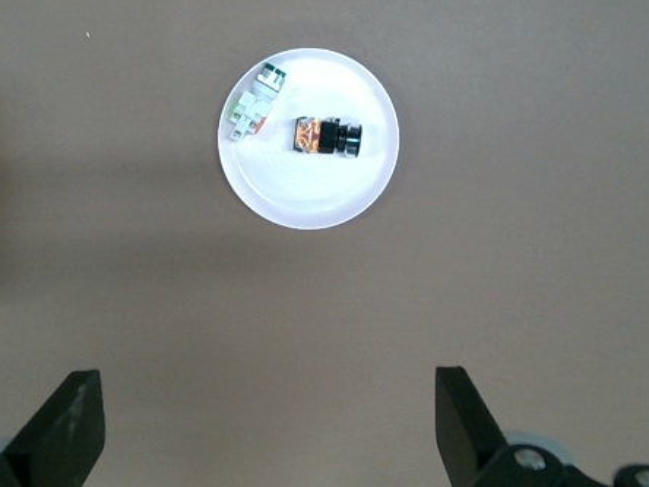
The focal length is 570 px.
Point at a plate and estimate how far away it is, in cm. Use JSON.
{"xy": [304, 192], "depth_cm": 59.8}
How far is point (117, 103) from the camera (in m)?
0.590
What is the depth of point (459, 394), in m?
0.131
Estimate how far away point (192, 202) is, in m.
0.603
